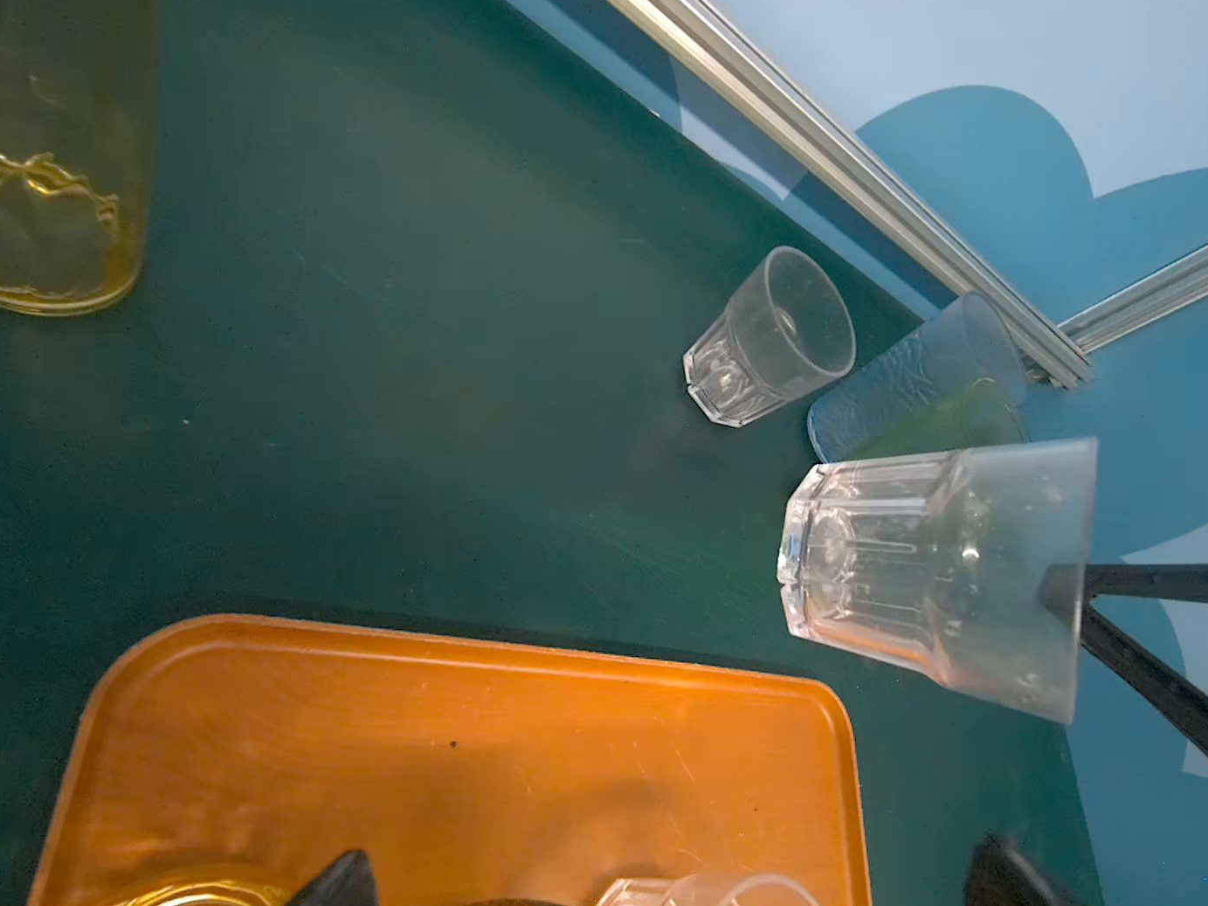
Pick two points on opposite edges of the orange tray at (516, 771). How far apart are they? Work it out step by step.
True size ≈ 38.1 cm
Edge pixels: (66, 773), (862, 831)
Size in the image = √((862 − 66)² + (831 − 773)²) = 798 px
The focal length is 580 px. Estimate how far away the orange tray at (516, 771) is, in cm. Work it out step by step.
Depth = focal length × true size / size in the image = 580 × 38.1 / 798 = 27.7 cm
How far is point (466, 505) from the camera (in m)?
0.28
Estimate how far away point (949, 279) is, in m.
0.58
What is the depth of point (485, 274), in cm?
32.7
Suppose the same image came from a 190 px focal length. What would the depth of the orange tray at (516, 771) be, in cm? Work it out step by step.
Depth = focal length × true size / size in the image = 190 × 38.1 / 798 = 9.1 cm
